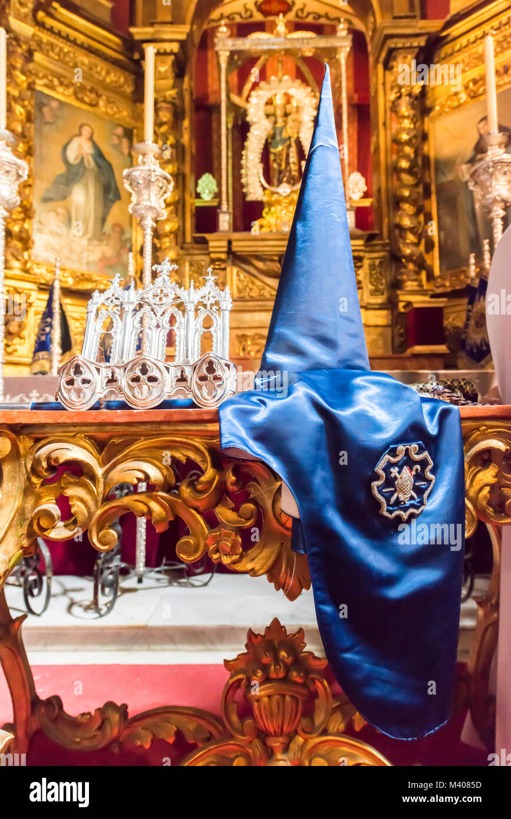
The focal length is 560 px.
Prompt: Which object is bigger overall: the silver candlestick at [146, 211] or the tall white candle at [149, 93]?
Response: silver candlestick

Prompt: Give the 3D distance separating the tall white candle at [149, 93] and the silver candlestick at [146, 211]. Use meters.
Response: 0.33

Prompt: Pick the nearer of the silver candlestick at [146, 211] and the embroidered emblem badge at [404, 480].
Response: embroidered emblem badge

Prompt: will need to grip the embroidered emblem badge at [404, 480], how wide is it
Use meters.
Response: 0.13

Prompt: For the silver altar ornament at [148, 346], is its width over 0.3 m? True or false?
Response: true

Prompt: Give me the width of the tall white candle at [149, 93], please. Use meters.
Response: 0.03

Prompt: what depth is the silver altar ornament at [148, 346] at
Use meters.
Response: 1.16

